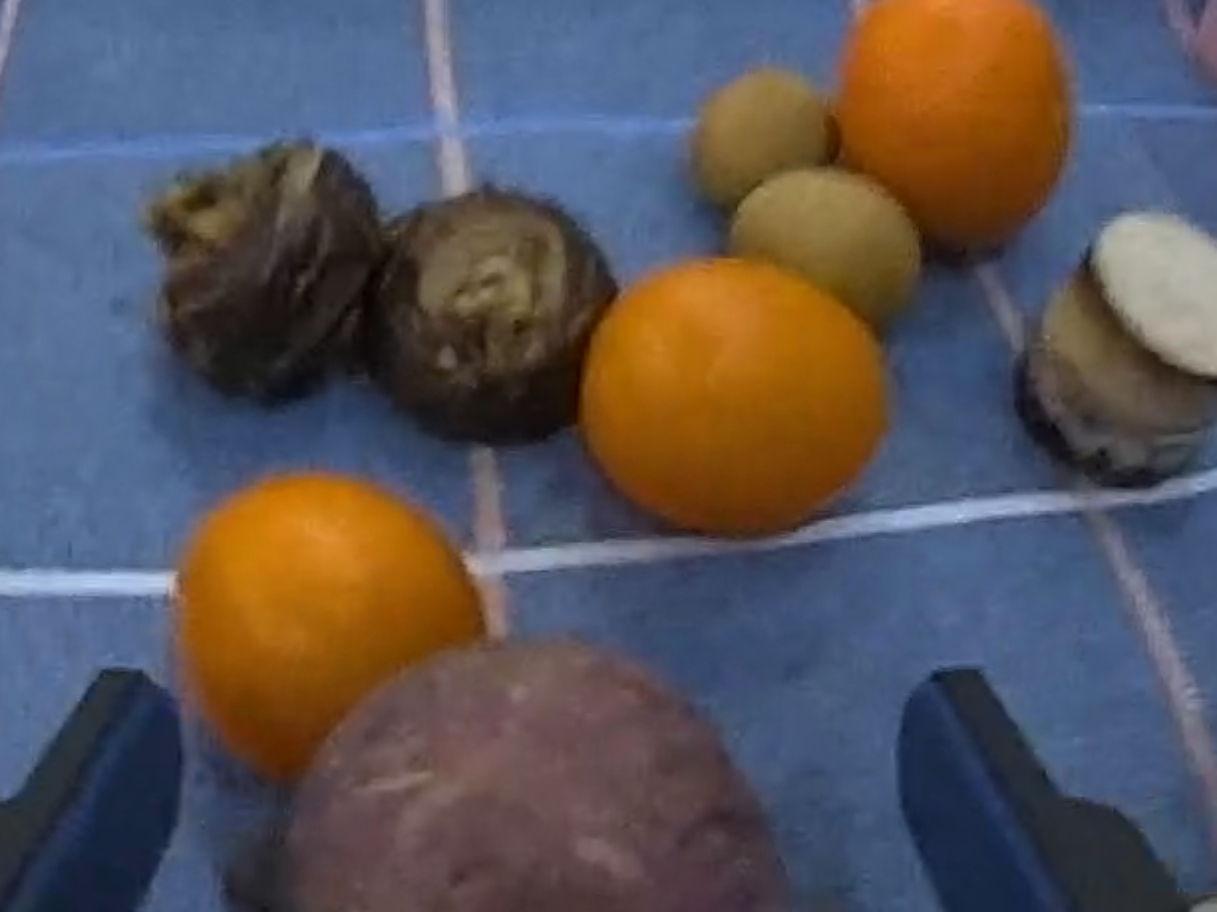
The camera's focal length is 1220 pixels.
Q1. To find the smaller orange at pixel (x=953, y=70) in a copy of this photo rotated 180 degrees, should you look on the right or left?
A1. Left

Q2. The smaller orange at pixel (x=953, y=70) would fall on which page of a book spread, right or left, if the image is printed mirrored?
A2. Left

